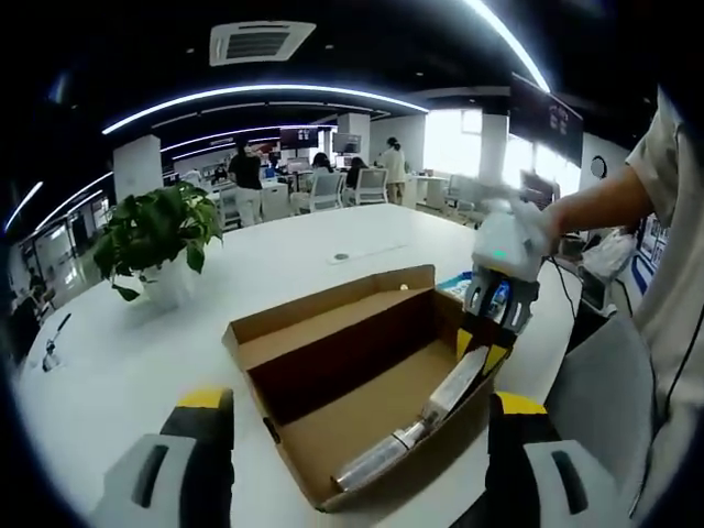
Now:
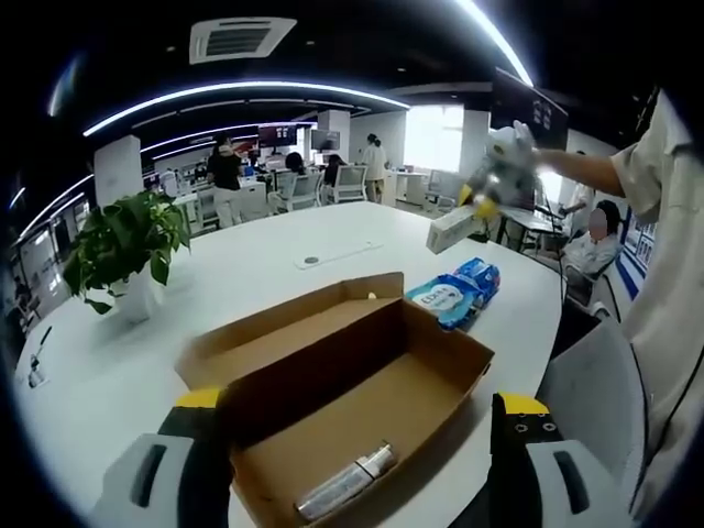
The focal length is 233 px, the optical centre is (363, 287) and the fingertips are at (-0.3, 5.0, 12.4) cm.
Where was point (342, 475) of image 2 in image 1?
[380, 447]
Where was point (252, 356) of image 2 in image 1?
[289, 340]
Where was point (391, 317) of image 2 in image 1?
[422, 305]
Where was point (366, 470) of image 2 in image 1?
[403, 442]
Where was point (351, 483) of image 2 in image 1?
[388, 454]
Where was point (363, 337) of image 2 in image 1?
[398, 321]
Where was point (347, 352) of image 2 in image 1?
[383, 335]
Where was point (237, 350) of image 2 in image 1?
[275, 334]
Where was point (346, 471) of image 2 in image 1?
[383, 443]
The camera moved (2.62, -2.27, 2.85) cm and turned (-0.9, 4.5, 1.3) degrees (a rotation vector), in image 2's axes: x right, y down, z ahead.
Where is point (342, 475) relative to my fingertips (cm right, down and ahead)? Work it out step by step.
Match in image 1: (380, 447)
Lens distortion: too large to triangulate
Estimated depth ≈ 16.9 cm
Right of the camera ≈ -2.0 cm
Down from the camera ≈ 18.2 cm
Offset = (right, down, depth) - fingertips = (-2.0, 18.2, 16.9) - (-0.3, 5.0, 12.4) = (-1.7, 13.2, 4.5) cm
Is that point where the fingertips would close? no
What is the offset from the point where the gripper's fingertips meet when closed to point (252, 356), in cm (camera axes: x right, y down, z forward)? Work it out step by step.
Match in image 1: (289, 340)
Lens distortion: too large to triangulate
Estimated depth ≈ 25.4 cm
Right of the camera ≈ -13.6 cm
Down from the camera ≈ 8.6 cm
Offset = (right, down, depth) - fingertips = (-13.6, 8.6, 25.4) - (-0.3, 5.0, 12.4) = (-13.3, 3.6, 13.0) cm
Is that point where the fingertips would close? no
